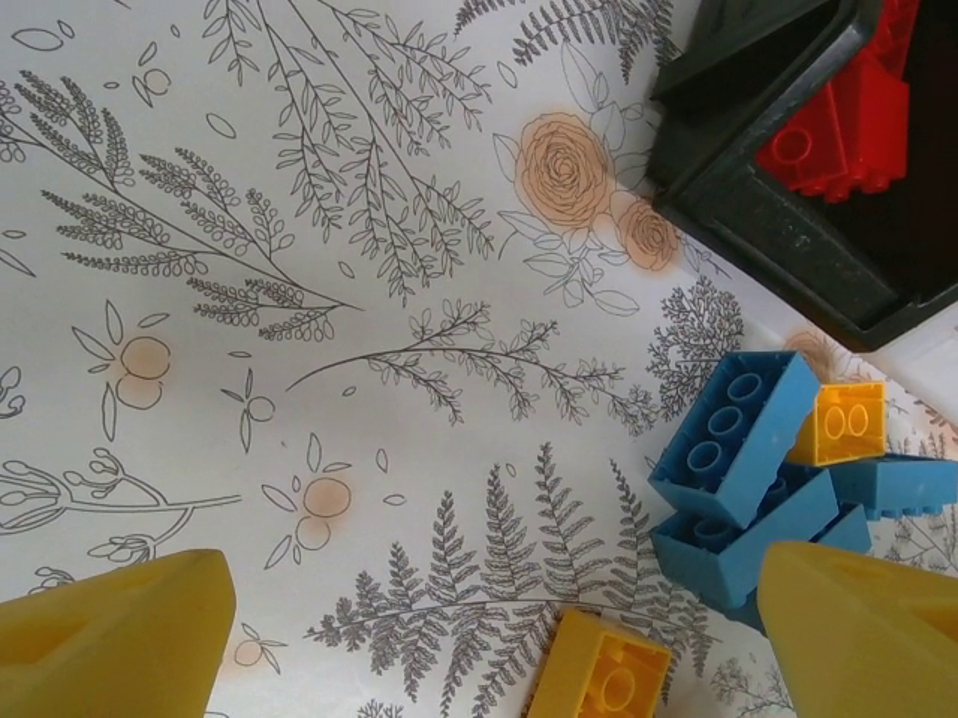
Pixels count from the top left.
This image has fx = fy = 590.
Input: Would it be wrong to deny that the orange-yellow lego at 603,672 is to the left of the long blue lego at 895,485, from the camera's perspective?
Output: yes
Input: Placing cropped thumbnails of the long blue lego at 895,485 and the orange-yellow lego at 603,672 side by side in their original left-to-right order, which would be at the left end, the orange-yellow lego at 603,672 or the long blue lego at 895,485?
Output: the orange-yellow lego
